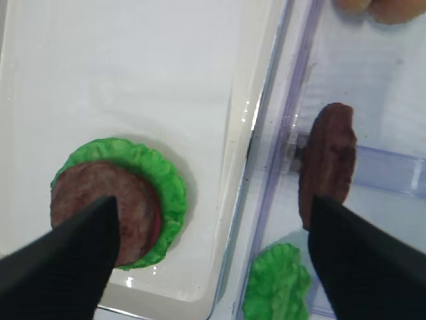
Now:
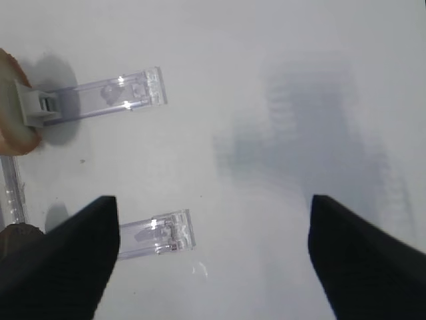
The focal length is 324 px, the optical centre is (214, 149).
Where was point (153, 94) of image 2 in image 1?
out of view
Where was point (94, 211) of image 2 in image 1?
on the gripper
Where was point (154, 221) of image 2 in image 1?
out of view
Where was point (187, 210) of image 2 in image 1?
out of view
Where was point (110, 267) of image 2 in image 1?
on the gripper
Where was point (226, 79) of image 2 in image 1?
out of view
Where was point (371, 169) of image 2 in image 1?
out of view
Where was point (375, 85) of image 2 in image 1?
out of view
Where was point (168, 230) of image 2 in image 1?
out of view
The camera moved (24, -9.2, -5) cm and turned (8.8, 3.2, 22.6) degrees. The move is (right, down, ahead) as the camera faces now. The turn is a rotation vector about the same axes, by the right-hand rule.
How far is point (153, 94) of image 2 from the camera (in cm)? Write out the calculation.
In image 1: out of view, so can't triangulate
Depth by eye ~ 33.2 cm
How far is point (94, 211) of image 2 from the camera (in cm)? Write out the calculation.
In image 1: it moves with the camera, so can't triangulate
Depth by eye ~ 10.2 cm
